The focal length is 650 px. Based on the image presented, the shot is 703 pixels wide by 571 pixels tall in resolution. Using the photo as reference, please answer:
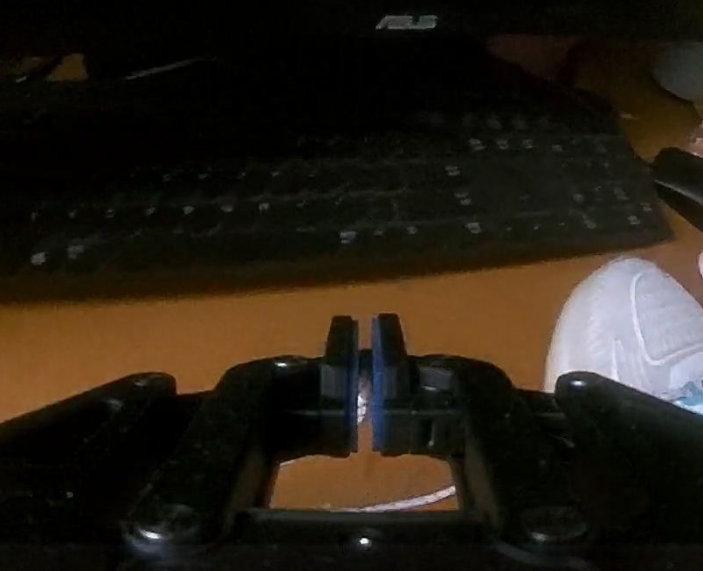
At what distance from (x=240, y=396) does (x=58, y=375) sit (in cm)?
20.8

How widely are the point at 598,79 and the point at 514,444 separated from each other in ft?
1.686

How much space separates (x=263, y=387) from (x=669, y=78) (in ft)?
1.827

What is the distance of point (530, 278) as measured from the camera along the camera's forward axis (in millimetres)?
363

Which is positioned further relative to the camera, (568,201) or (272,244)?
(568,201)

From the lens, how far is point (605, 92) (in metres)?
0.504

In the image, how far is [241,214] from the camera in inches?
12.36

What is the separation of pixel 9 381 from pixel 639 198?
38.5 centimetres

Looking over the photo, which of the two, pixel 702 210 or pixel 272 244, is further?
pixel 702 210

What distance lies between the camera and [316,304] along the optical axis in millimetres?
321

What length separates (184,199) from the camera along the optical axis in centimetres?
30.9

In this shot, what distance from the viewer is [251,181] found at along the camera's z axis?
324mm

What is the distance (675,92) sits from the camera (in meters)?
0.526

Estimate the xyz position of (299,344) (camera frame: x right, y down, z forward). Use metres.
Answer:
(-0.024, 0.028, 0.306)

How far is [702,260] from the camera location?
15.87 inches

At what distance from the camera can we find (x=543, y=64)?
1.546 feet

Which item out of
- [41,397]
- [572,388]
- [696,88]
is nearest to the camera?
[572,388]

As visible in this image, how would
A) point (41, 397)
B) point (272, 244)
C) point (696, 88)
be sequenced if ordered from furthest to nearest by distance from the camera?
point (696, 88), point (272, 244), point (41, 397)

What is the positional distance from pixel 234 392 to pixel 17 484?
0.120ft

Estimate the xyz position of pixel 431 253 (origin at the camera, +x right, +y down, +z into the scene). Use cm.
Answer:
(4.2, -1.6, 33.8)

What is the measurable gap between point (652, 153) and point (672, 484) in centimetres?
46.3

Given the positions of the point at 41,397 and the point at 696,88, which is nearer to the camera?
the point at 41,397

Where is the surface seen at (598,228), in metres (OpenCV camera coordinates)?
(0.151, -0.032, 0.379)
